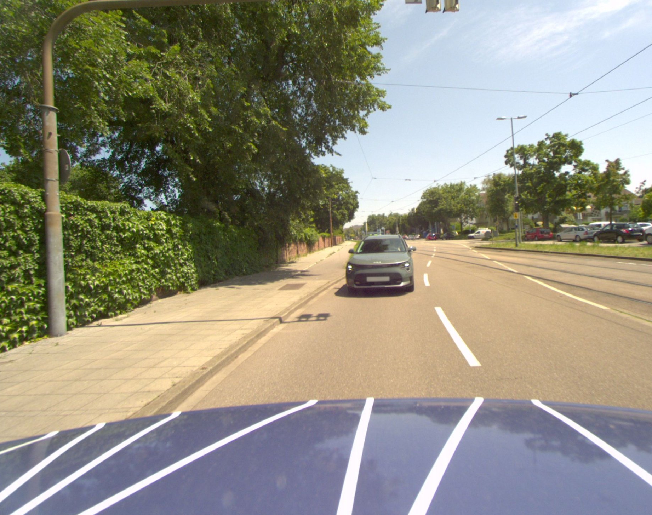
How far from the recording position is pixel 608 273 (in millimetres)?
9377

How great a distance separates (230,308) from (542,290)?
26.2 feet

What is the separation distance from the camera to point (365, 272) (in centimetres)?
807

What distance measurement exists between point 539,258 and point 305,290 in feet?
41.3

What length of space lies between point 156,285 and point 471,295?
317 inches

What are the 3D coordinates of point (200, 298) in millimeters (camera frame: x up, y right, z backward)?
(-1120, -3434, -9863)

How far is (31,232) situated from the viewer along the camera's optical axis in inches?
225

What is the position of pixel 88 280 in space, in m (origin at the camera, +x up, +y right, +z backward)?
(-0.40, -4.41, -6.88)

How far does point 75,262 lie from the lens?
6.63 m

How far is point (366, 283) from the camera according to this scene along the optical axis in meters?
8.03

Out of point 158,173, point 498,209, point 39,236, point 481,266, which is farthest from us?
point 498,209

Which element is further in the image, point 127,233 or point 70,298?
point 127,233

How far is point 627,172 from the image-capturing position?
22839mm

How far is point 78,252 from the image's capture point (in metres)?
6.60

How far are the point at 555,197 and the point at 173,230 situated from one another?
3970cm

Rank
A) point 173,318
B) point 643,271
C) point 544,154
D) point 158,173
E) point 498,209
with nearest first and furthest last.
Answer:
point 173,318, point 643,271, point 158,173, point 544,154, point 498,209

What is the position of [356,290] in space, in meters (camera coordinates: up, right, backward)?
(-0.81, 0.83, -8.12)

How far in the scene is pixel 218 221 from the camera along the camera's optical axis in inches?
520

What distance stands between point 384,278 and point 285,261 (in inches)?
576

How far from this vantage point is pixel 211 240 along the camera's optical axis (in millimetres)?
11317

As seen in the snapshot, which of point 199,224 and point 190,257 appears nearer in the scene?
point 190,257

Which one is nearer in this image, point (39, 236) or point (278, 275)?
point (39, 236)

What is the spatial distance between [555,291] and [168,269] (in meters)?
10.1
